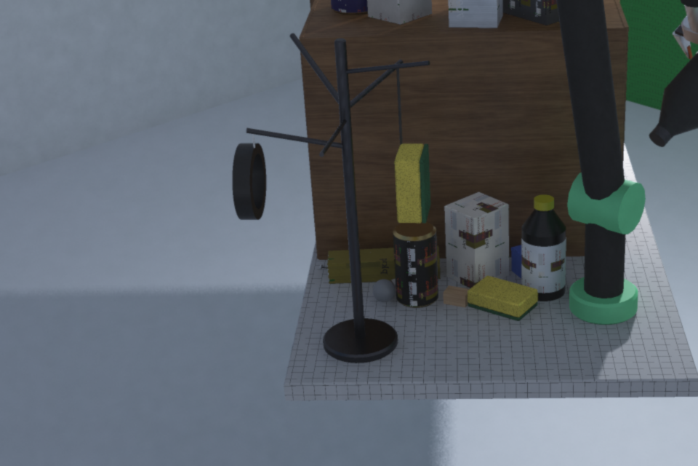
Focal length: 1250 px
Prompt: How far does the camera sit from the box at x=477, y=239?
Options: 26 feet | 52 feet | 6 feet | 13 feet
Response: 6 feet

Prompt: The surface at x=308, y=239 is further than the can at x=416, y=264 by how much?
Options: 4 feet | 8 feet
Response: 8 feet

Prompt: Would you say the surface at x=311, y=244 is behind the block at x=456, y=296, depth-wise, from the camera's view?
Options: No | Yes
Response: Yes

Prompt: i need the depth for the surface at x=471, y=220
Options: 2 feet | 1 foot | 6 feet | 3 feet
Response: 6 feet

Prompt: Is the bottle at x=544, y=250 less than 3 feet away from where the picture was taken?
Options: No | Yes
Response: No

